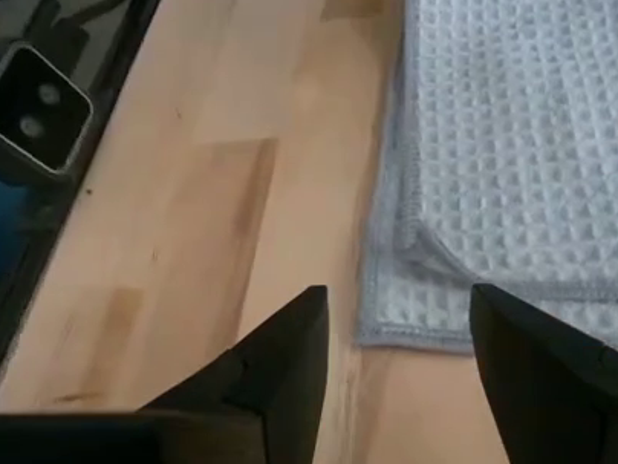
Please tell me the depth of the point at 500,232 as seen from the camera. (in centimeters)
Roughly 16.1 centimeters.
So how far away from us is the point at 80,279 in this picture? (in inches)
Somewhere near 8.3 inches.
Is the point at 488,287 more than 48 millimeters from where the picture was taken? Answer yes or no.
yes
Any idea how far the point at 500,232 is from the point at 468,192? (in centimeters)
roughly 1.9 centimeters
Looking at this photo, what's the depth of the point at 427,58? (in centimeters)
Depth: 20.9 centimeters.
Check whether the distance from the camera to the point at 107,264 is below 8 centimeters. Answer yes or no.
no
